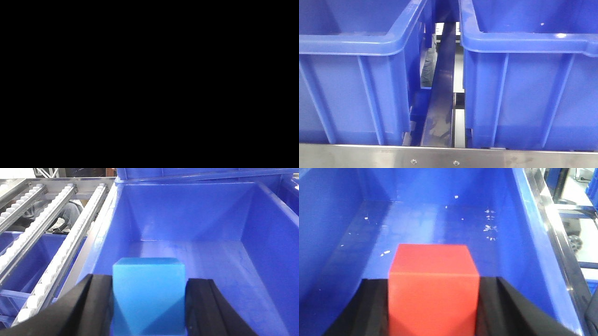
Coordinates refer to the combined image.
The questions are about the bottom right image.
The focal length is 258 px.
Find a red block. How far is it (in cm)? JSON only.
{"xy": [434, 299], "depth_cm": 10.2}
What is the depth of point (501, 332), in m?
0.08
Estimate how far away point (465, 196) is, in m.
0.60
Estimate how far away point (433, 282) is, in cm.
10.0
